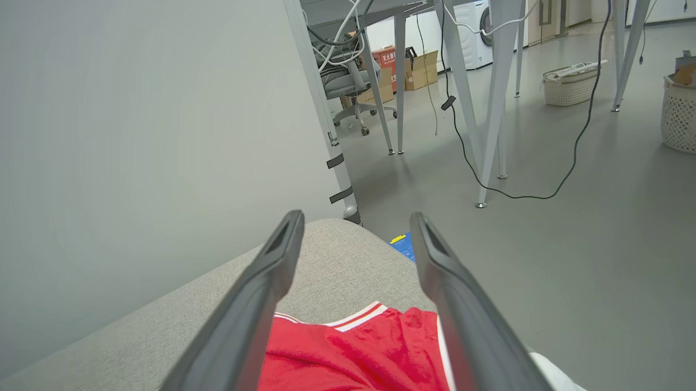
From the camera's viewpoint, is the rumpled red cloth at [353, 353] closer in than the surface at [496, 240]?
yes
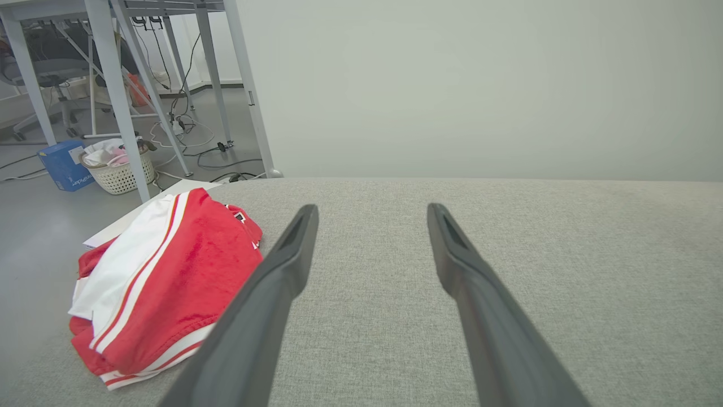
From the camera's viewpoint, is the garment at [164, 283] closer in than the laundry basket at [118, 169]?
yes
